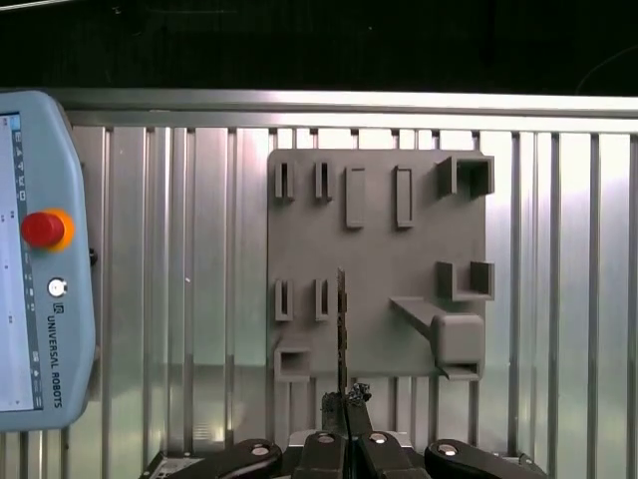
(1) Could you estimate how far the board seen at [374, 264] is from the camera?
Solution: Roughly 38 cm.
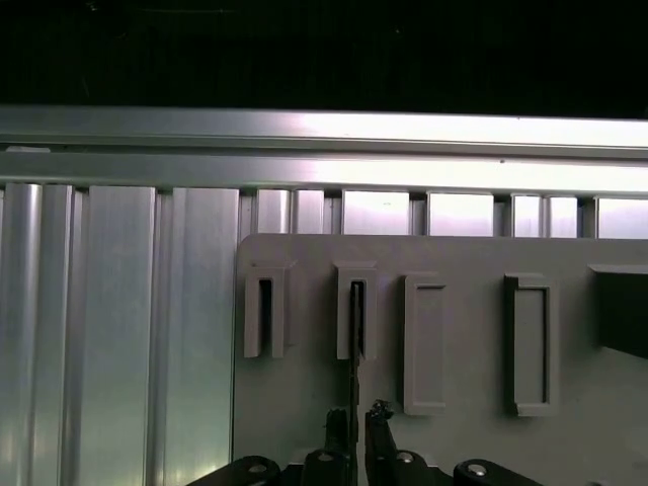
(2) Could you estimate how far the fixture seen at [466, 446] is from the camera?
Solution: Roughly 18 cm.
